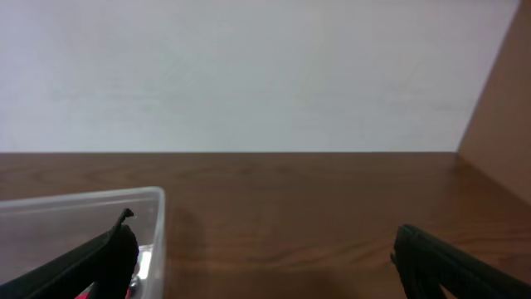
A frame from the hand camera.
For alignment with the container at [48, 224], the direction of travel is left.
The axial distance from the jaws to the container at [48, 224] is 203 millimeters.
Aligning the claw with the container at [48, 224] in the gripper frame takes 284 millimeters left and 166 millimeters down.
